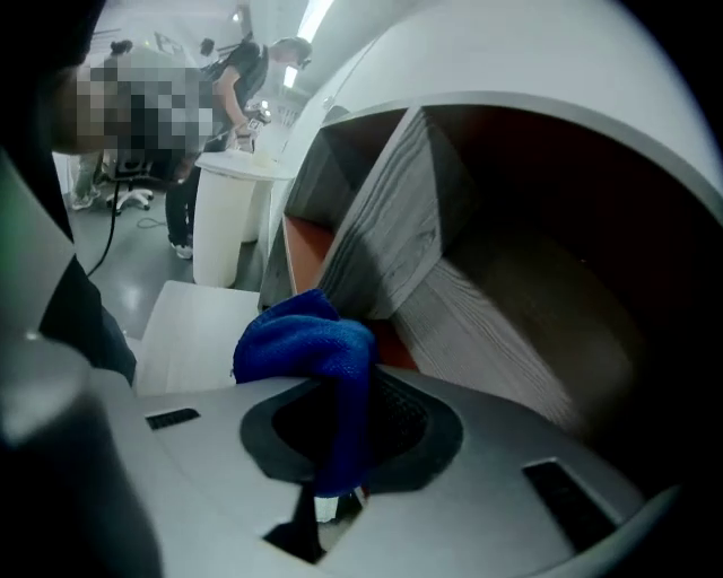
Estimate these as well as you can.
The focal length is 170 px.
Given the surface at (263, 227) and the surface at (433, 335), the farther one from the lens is the surface at (263, 227).
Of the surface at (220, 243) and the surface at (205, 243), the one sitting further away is the surface at (220, 243).
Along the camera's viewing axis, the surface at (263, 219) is 135.2 centimeters out.
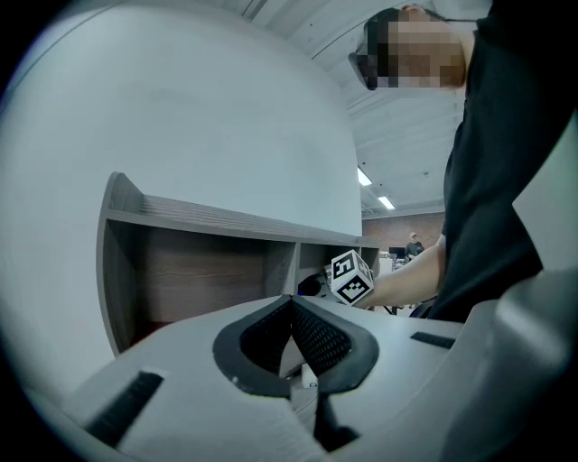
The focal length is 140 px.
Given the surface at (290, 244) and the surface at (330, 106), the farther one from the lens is the surface at (330, 106).
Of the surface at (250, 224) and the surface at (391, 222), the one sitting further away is the surface at (391, 222).
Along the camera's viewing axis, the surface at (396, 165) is 221.3 centimeters out.
